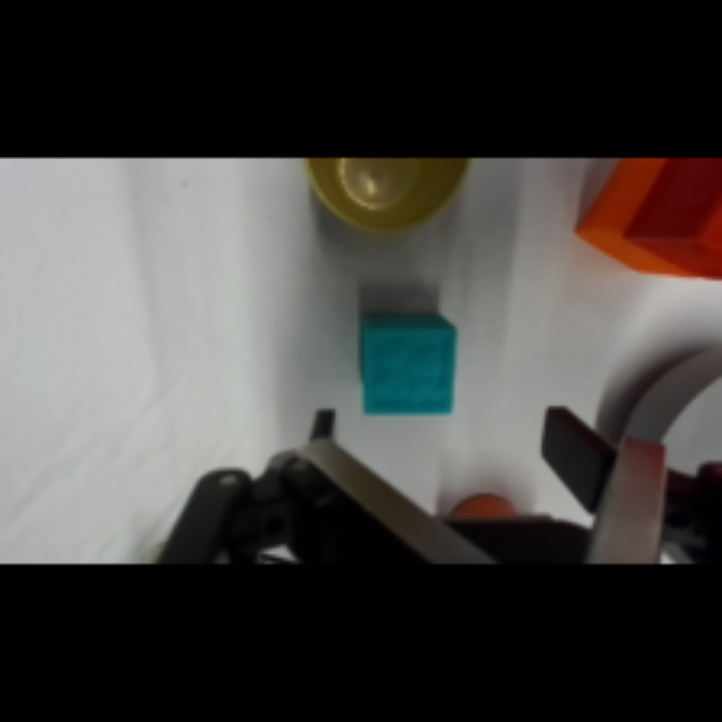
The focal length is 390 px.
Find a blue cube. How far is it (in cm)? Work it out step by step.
Pixel: (410, 362)
Edge pixels: (365, 365), (452, 365)
Size in the image = 452 − 365 = 87 px
Actual size ≈ 5.3 cm
Depth = focal length × actual size / size in the image = 390 × 5.3 / 87 = 23.8 cm
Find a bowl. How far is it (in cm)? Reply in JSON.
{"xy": [369, 195], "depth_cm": 25.2}
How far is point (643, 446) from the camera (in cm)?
10.6
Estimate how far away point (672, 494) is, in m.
0.099
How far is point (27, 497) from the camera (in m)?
0.310
